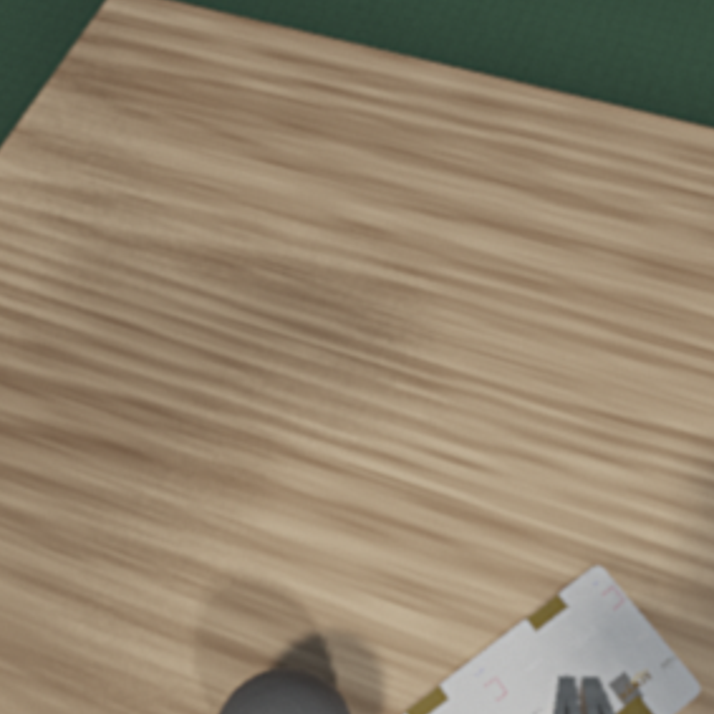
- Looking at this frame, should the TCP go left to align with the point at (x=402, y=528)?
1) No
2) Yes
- 2
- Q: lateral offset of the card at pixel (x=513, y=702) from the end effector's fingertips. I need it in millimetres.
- Left 4 millimeters.
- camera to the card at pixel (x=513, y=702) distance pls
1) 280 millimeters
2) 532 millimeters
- 1
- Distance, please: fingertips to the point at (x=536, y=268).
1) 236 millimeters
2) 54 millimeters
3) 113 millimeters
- 1
